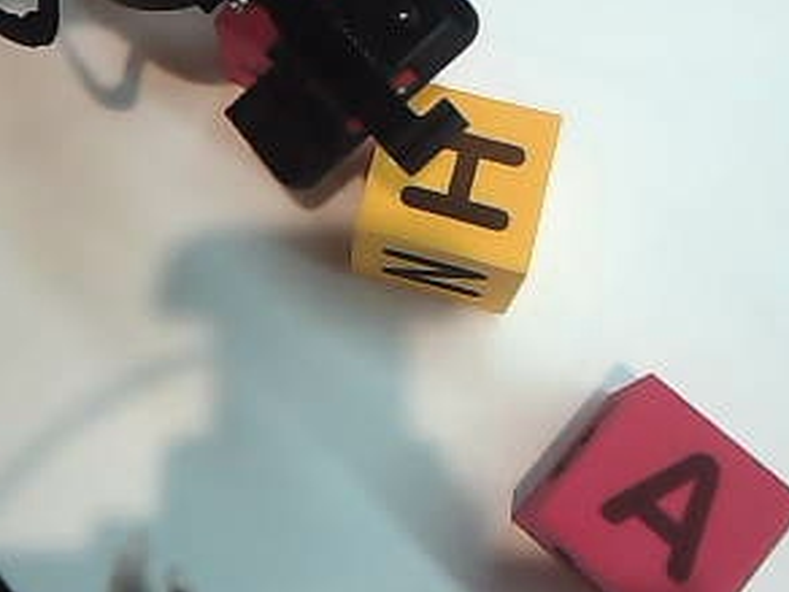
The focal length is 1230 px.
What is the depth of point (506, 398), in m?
0.381
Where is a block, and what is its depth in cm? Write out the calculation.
Position in the image: (663, 509)
Edge pixels: (597, 584), (727, 436)
Size in pixels = sqrt((727 - 597)**2 + (584 - 436)**2) = 197 px
Real size ~ 5.2 cm
Distance from the camera = focal length * real size / size in pixels = 1230 * 5.2 / 197 = 32.5 cm
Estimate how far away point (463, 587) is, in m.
0.366
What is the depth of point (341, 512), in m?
0.374
